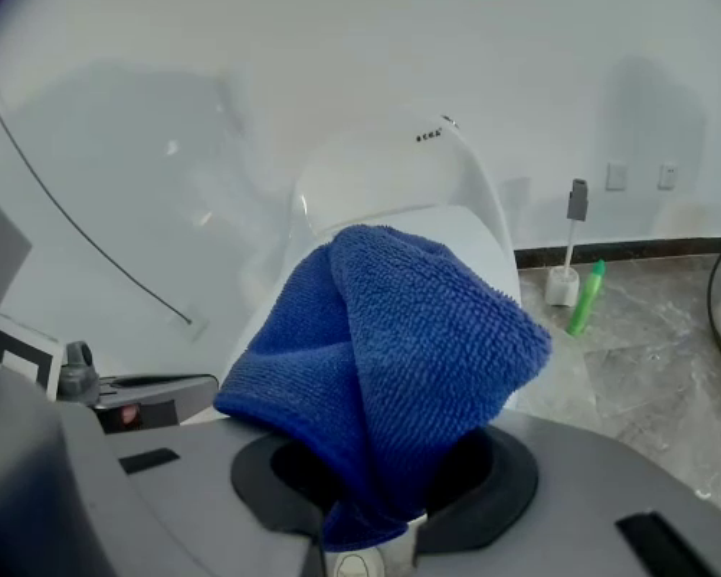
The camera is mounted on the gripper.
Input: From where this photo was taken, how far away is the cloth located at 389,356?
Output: 7.8 cm.
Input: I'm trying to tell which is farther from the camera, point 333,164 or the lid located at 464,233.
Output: Point 333,164.
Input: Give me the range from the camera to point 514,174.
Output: 53.7 cm.
